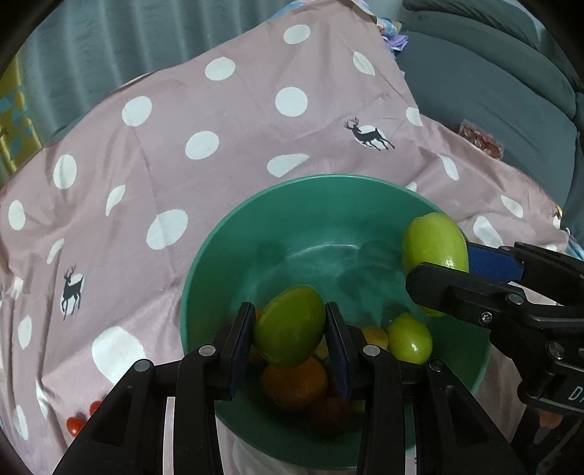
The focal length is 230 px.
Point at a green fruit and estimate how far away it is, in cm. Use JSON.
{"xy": [288, 329], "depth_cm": 9.6}
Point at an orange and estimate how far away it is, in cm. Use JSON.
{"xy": [292, 388], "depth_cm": 12.0}
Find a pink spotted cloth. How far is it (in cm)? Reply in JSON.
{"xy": [122, 201], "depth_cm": 30.9}
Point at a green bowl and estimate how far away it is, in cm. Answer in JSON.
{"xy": [331, 233], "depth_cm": 21.5}
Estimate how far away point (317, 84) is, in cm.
37.5
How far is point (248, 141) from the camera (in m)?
0.377
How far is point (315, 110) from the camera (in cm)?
39.5
